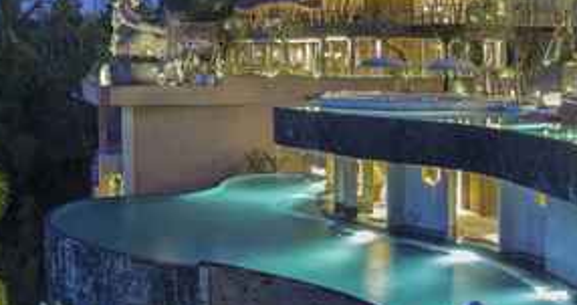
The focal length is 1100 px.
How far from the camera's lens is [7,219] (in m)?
42.1

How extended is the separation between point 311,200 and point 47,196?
70.4 feet

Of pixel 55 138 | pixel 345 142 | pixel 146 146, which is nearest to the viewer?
pixel 345 142

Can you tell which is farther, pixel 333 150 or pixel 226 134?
pixel 226 134

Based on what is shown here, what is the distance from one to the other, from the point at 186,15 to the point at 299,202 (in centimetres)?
3025

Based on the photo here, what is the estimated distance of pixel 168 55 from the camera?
30.3 metres

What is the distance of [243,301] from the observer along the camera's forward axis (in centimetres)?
1588

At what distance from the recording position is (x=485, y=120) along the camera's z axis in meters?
19.9

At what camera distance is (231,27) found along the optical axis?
142 ft

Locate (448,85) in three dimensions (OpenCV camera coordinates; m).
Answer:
(5.00, -2.07, 34.17)

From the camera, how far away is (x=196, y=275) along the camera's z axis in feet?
54.2

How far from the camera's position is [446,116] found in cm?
2122

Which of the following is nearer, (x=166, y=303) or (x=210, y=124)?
(x=166, y=303)

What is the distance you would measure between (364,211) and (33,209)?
22.6 meters

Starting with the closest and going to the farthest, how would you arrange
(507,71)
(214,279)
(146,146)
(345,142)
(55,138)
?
(214,279), (345,142), (146,146), (507,71), (55,138)

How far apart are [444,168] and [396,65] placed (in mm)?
14904

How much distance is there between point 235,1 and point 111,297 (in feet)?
128

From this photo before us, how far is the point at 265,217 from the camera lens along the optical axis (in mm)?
22400

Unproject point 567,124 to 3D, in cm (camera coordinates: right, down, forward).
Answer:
(490, -49, 1921)

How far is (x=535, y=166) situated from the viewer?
1562cm

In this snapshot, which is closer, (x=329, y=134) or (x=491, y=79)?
(x=329, y=134)

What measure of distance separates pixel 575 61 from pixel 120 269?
57.7ft

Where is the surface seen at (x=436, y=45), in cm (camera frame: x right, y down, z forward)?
(544, -392, 4021)
